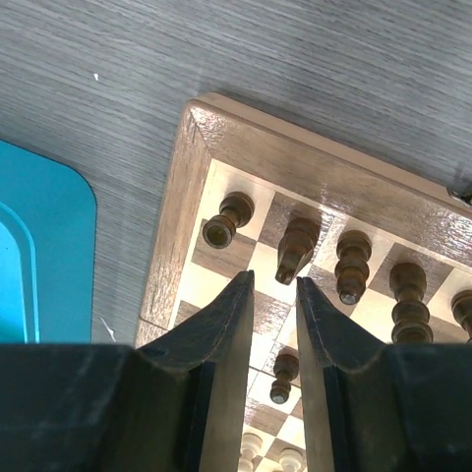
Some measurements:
<question>Can you tell me if the board at (x=232, y=147) is right or left of the blue tray at (x=29, y=206) in this shot?</question>
<answer>right</answer>
<question>With the blue tray at (x=29, y=206) as the goal, is the required motion of the dark brown pawn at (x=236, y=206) to the left or to the right in the image?</question>
<answer>left</answer>
<question>Does forward motion of 6.7 centimetres put the gripper's fingertips on the near side of the point level with the dark brown pawn? Reply YES or NO.</question>
<answer>NO</answer>
